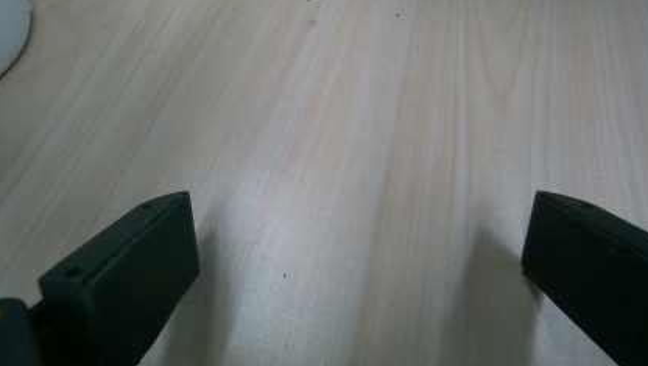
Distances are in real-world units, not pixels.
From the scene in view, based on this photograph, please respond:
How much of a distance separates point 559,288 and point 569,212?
0.017m

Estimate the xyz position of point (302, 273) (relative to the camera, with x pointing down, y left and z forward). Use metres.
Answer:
(0.025, 0.006, 0.095)

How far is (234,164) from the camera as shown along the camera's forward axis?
11.1cm

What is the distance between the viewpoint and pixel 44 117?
4.71 inches

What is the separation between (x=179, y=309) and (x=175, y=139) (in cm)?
5.6

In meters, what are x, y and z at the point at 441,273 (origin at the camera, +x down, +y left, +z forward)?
(0.026, -0.033, 0.096)

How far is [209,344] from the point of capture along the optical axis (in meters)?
0.087

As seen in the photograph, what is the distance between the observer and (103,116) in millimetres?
120

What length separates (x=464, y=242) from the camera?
0.327 feet

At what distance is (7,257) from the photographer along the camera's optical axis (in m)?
0.097

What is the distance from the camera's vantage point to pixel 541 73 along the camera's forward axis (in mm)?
130

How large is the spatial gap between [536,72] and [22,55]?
20.2 cm

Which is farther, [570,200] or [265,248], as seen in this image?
[265,248]

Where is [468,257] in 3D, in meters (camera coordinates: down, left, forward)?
(0.022, -0.042, 0.098)

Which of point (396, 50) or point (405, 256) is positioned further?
point (396, 50)

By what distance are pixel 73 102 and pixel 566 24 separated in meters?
0.199

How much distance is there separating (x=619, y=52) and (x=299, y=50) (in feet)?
0.424

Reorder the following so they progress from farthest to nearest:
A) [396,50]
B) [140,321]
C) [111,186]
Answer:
[396,50] → [111,186] → [140,321]

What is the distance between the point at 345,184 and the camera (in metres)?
0.108

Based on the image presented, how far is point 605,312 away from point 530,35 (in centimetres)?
12.0

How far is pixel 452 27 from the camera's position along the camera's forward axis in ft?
0.463

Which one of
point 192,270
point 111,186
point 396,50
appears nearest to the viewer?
point 192,270

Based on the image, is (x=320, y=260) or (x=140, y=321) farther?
(x=320, y=260)
